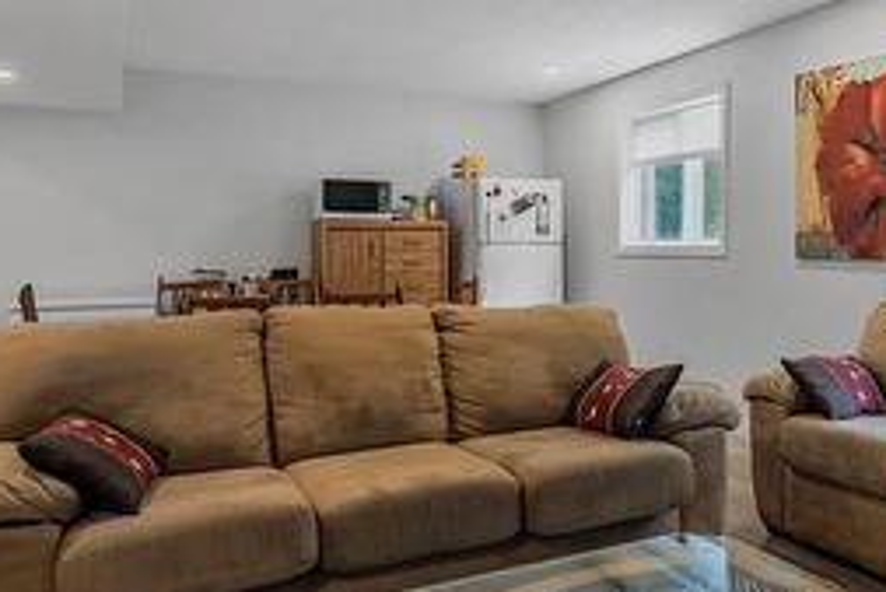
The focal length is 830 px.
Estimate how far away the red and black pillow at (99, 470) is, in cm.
206.8
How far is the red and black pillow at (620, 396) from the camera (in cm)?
293.4
